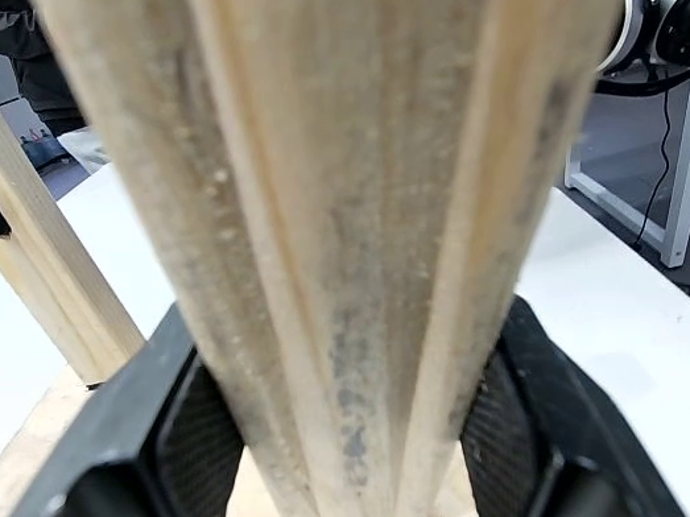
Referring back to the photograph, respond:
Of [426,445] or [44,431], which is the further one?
[44,431]

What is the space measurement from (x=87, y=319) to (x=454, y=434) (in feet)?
0.627

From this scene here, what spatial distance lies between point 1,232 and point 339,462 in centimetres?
18.2

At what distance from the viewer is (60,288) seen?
0.190 m

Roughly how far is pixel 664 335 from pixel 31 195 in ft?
0.941

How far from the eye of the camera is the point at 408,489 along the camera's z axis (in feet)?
0.274

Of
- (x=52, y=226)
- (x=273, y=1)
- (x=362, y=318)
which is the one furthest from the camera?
(x=52, y=226)

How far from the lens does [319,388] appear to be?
2.41 inches

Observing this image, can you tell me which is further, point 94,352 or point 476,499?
point 94,352

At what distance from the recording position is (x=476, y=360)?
60 mm

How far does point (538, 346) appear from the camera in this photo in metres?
0.062

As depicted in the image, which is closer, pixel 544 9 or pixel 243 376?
pixel 544 9

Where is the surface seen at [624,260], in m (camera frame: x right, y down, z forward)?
(0.161, 0.001, 0.223)

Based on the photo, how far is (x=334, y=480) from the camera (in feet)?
0.257

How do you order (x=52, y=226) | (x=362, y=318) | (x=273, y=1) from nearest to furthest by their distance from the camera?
(x=273, y=1), (x=362, y=318), (x=52, y=226)

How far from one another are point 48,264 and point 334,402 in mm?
179

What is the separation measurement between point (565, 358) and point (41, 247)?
0.205 metres

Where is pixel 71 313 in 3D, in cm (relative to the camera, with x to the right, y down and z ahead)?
(-13.0, 2.6, 19.8)

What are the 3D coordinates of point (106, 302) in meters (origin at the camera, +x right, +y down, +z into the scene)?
(-0.116, 0.022, 0.201)

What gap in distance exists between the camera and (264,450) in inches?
2.86

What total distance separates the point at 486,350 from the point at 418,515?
0.059m

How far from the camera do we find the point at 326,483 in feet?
0.259

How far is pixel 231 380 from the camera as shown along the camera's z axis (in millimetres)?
62
